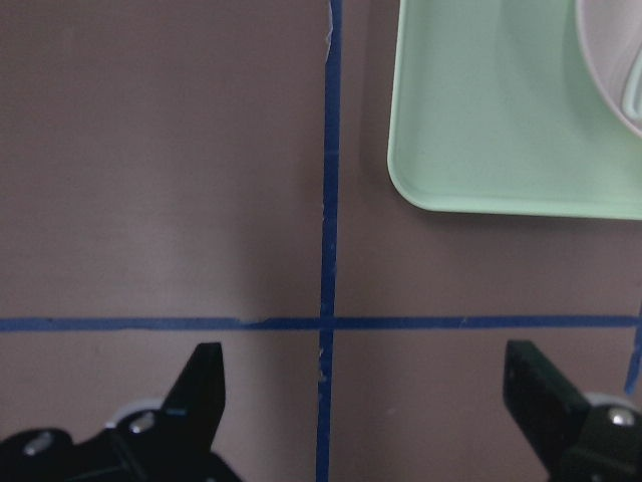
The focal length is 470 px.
farther of the spot at <403, 383> and the spot at <70, 39>	the spot at <403, 383>
foreground pick, the spot at <162, 44> vs the spot at <459, 311>	the spot at <162, 44>
the spot at <134, 22> range from camera	27.8 cm
distance camera to the spot at <622, 52>	29.9 cm
depth reading for the spot at <474, 60>	29.7 cm
